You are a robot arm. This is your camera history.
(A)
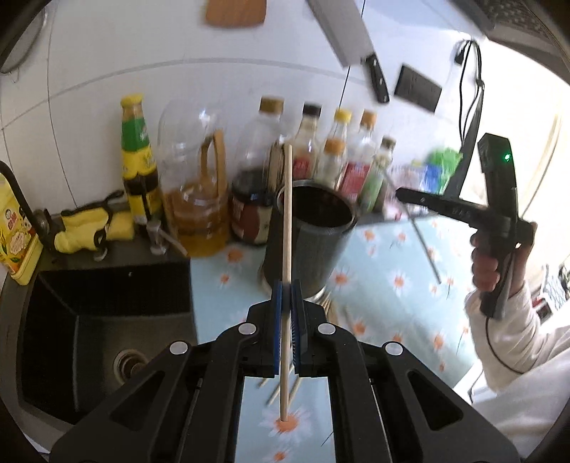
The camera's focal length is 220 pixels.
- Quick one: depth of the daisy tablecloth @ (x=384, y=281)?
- about 39.7 cm
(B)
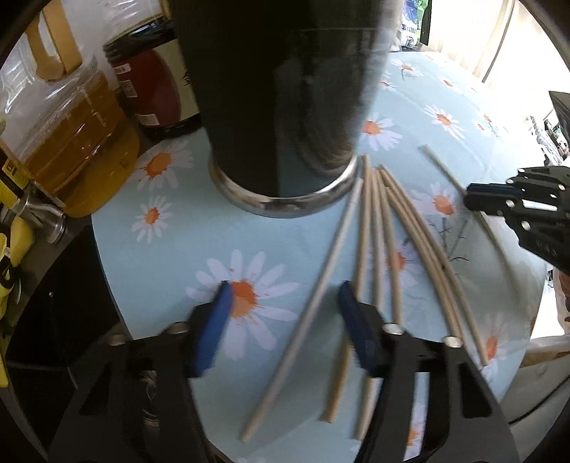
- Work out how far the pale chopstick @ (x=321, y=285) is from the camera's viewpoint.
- about 12.7 cm
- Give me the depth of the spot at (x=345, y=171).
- about 14.6 cm
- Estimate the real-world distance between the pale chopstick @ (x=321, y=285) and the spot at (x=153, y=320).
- about 11.0 cm
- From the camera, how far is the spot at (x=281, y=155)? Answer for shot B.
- about 10.3 cm
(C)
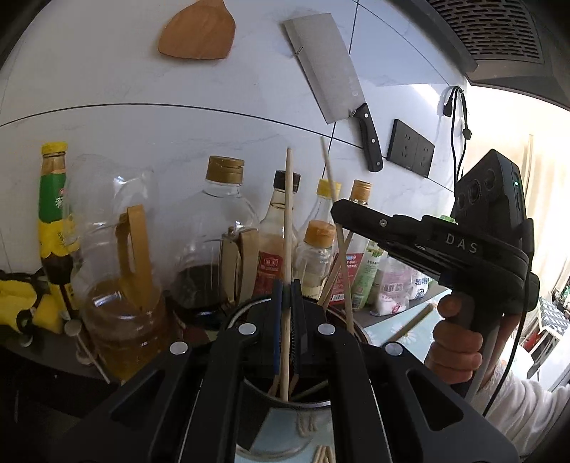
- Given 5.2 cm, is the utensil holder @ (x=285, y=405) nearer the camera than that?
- no
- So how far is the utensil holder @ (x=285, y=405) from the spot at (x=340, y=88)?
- about 37.3 cm
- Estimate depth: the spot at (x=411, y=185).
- about 44.3 cm
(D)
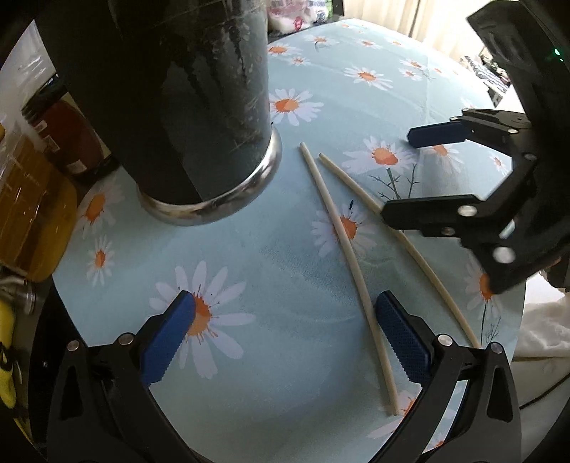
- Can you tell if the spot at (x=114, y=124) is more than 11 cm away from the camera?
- no
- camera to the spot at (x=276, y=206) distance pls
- about 13.7 cm
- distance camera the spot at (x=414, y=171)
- about 15.0 cm
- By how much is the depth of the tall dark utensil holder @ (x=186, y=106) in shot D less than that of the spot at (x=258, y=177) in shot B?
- 5.4 cm
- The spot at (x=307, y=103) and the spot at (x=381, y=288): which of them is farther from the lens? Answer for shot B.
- the spot at (x=381, y=288)
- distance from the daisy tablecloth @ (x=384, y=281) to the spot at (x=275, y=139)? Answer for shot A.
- about 33.0 cm
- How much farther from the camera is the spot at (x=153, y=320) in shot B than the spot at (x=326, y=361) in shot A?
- 5.1 cm
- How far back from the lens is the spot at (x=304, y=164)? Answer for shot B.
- about 11.2 cm
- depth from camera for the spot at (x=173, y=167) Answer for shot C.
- about 24.7 cm
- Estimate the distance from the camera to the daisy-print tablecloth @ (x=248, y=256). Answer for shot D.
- about 12.4 cm
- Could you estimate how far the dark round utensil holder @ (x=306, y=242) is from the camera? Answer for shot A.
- about 24.3 cm
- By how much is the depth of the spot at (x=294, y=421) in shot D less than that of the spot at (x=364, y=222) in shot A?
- 44.1 cm
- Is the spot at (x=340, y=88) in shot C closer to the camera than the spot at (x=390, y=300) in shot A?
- yes
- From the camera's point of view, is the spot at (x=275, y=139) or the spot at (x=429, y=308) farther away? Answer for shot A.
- the spot at (x=429, y=308)
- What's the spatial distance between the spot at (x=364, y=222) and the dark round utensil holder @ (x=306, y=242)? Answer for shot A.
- about 33.6 cm
